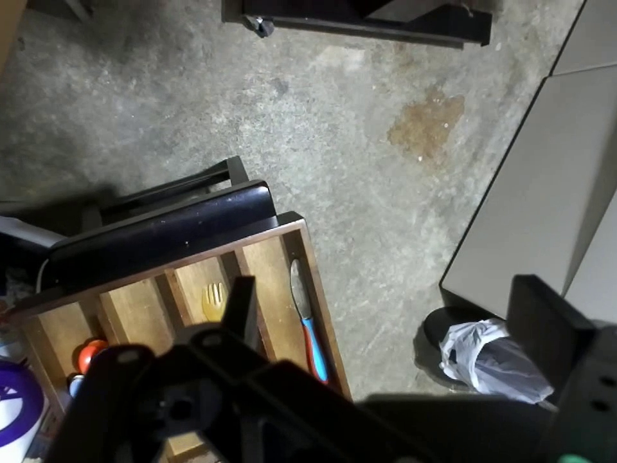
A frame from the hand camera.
i need the depth for the brown divided tray near (x=321, y=292)
Roughly is fine. Tell me briefly.

Close to 0.50 meters.

i need the depth for the lined bin near (x=486, y=359)
Roughly is fine. Tell me briefly.

Close to 1.27 meters.

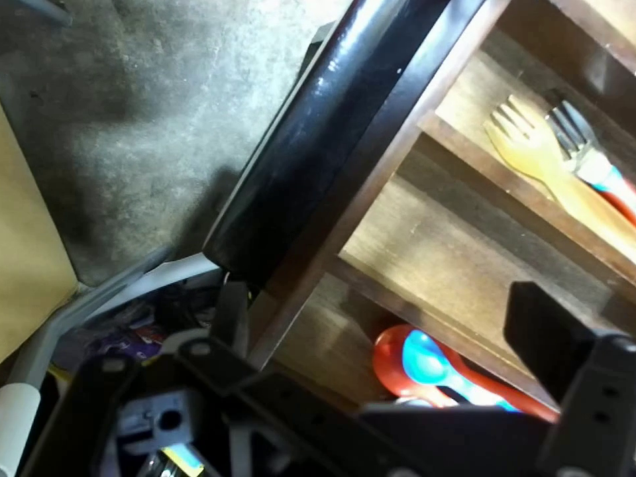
i need the depth for the divided wooden tray near (x=354, y=212)
Roughly is fine. Tell me briefly.

Close to 0.20 meters.

i need the depth for the spot at (x=493, y=146)
Roughly is fine. Tell me briefly.

Close to 0.25 meters.

